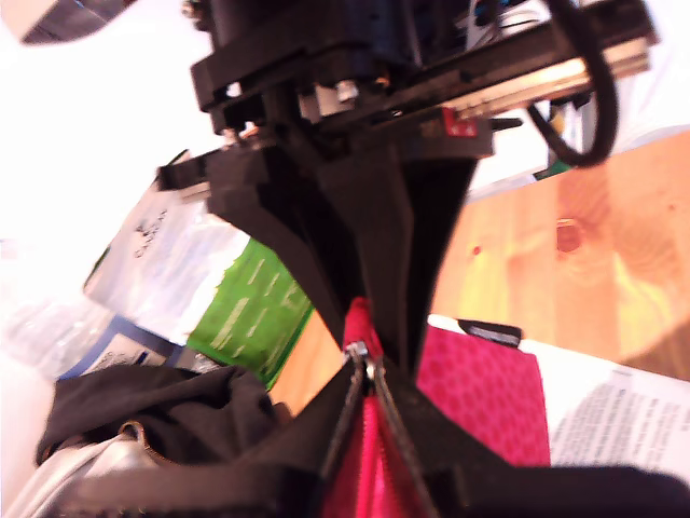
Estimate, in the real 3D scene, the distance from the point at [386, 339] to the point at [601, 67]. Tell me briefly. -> I'd say 3.8 inches.
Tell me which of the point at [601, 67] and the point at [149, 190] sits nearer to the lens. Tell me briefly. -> It's the point at [601, 67].
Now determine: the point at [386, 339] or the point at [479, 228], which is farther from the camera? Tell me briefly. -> The point at [479, 228] is the more distant one.
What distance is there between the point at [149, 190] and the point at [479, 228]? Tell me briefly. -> I'd say 14.1 inches.
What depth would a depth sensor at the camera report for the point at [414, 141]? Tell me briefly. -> 5.0 inches from the camera.
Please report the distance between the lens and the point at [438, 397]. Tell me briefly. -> Around 6.7 inches.
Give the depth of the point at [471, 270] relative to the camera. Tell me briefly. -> Roughly 18.4 inches.
